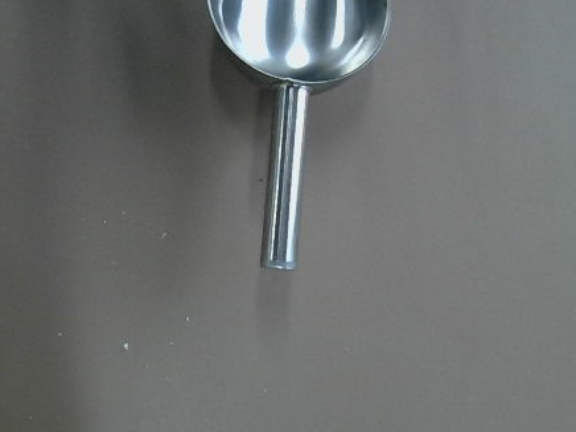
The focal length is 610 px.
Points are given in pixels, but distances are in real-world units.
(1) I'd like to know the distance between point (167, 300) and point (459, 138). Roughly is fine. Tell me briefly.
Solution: Best guess: 20 centimetres.
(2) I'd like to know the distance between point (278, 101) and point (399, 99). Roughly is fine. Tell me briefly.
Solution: Estimated: 9 centimetres.
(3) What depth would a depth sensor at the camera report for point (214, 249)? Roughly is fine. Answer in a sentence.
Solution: The depth is 35 centimetres.
